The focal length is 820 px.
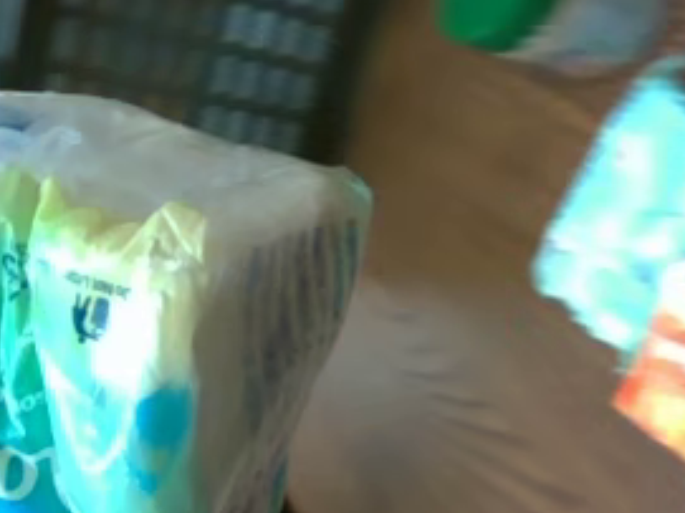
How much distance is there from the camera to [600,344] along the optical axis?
0.422 meters

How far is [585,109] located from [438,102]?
129 mm

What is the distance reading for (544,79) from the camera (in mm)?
490

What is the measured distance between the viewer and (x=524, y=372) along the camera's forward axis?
46.0cm

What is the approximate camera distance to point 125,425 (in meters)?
0.072

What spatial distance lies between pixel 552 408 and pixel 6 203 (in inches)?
15.40

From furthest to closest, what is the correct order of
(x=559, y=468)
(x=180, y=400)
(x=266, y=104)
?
(x=266, y=104)
(x=559, y=468)
(x=180, y=400)

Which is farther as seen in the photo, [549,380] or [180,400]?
[549,380]

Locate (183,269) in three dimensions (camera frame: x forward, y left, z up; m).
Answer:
(0.073, 0.014, -0.001)

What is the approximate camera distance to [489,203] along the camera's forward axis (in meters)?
0.510

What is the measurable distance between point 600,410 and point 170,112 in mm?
343

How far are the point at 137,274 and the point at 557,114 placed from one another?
0.429 metres

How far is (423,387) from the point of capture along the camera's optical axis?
1.746ft

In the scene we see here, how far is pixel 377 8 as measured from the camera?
640 millimetres

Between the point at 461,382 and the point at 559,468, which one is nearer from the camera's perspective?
the point at 559,468

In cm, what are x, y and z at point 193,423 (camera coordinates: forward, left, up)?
(7.5, 1.4, -1.6)

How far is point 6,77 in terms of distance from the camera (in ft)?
1.675

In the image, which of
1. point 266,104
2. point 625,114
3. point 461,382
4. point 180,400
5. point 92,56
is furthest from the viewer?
point 266,104

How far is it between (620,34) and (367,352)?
0.269 m

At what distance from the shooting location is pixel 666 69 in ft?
1.266

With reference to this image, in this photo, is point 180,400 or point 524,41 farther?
point 524,41

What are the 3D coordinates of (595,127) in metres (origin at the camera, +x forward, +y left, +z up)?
(0.451, -0.123, 0.063)

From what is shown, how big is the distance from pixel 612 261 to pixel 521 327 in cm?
9.0
